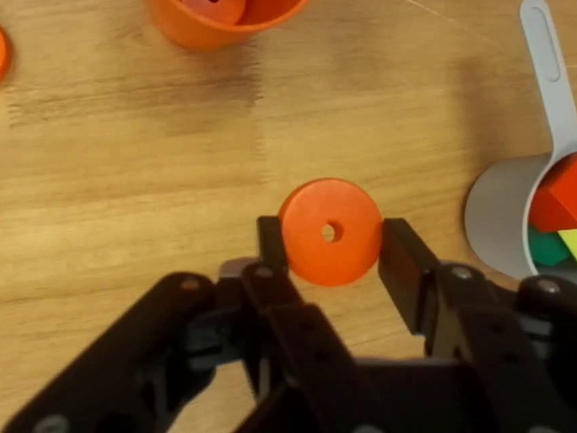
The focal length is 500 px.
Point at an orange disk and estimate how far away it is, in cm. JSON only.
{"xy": [328, 202], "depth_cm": 16.7}
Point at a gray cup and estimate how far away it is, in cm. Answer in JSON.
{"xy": [505, 187], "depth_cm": 29.0}
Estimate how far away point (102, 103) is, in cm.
26.1
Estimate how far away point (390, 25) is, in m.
0.303
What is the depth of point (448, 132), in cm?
31.9
